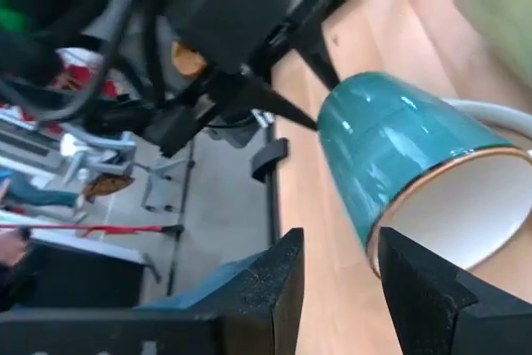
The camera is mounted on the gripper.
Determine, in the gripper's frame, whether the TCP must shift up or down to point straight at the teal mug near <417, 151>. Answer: Up
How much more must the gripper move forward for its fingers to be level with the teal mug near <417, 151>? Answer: Approx. 1.4 inches
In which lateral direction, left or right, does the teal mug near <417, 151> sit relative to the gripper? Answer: Right
